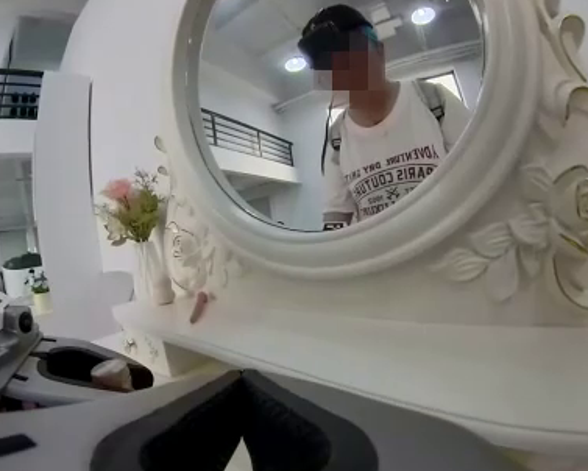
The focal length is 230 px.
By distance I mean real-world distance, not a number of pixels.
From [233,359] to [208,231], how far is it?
0.225m

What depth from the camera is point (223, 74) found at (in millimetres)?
361

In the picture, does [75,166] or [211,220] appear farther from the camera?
[75,166]

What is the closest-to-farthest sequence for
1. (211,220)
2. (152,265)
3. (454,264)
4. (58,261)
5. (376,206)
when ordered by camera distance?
(454,264) < (376,206) < (211,220) < (152,265) < (58,261)

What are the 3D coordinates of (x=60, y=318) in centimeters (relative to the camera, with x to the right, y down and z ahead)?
(-99.6, 35.5, 66.7)

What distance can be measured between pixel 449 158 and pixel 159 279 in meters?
0.443

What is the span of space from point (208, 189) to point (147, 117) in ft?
1.025

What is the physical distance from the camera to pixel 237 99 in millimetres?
347

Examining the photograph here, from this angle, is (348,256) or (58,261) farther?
(58,261)

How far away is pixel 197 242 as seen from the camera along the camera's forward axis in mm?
373

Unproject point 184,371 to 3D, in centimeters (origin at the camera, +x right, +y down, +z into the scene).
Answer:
(-15.7, 20.6, 29.2)

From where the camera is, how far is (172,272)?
0.412 meters

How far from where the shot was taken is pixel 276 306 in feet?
0.992

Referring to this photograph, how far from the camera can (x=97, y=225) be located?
86.6 centimetres

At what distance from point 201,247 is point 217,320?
137 mm

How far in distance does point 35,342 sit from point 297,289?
0.920 ft

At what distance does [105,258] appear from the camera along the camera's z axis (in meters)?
0.835

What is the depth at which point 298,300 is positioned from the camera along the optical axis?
0.934 feet

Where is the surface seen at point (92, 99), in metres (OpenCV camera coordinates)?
(-0.930, -0.701, 0.803)

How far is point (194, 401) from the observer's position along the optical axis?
63mm

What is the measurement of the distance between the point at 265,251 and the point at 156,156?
1.137 ft

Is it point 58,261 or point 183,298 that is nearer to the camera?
point 183,298

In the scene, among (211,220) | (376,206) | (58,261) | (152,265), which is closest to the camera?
(376,206)
